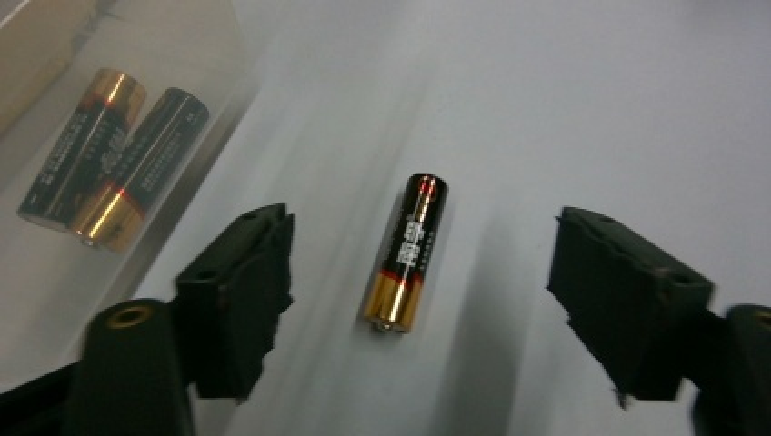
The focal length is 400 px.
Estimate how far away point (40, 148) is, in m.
0.15
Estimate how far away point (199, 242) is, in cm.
13.3
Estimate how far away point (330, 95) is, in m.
0.16
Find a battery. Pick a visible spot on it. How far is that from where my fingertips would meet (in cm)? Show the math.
Where the fingertips would meet: pixel (418, 244), depth ≈ 11.4 cm
Battery: pixel (397, 287), depth ≈ 11.3 cm
Ahead = object depth − fingertip depth = 11.3 − 11.4 = -0.1 cm
Right of the fingertips ≈ -0.6 cm
Down from the fingertips ≈ 1.2 cm
Distance = √(ahead² + right² + down²) = √((-0.1)² + (-0.6)² + 1.2²) = 1.3 cm
